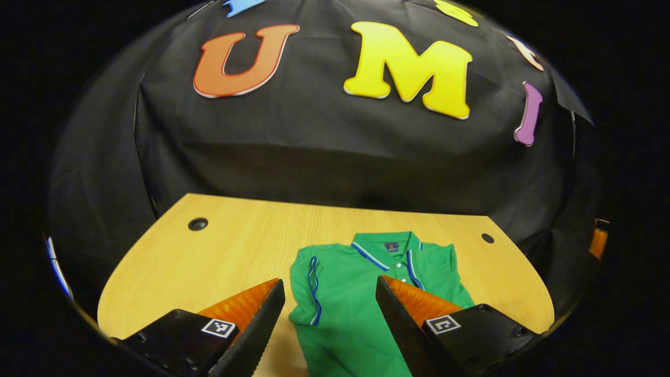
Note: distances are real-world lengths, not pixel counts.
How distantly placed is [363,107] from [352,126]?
0.165 ft

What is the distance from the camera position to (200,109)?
264mm

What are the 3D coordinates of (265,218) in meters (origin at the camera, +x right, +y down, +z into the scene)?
(-0.154, 0.076, 0.356)

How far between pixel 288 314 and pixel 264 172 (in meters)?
0.331

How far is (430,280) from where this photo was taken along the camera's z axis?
0.233m

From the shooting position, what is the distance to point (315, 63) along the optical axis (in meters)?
0.255

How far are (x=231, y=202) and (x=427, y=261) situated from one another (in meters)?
0.469

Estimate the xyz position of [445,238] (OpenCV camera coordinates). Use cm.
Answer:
(27.3, 13.7, 35.2)

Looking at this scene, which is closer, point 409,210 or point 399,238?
point 399,238

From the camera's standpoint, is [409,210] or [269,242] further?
[409,210]

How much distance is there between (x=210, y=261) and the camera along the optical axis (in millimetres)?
218

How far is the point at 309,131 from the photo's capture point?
339 millimetres

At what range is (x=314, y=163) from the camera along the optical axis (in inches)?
14.94

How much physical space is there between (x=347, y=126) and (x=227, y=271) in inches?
14.98

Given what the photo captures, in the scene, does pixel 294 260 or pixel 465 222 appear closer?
pixel 294 260

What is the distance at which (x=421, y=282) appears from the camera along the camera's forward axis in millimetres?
223

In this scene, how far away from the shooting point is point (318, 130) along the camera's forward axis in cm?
34.0
